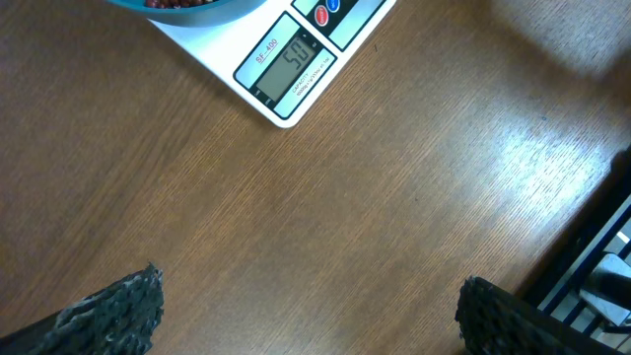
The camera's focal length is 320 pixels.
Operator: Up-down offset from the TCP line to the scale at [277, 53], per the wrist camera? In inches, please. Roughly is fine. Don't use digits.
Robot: Up: two inches.
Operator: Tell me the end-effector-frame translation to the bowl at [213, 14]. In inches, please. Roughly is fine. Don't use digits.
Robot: Left: two inches, up: three inches, forward: six inches.
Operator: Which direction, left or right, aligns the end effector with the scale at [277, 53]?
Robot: Left.
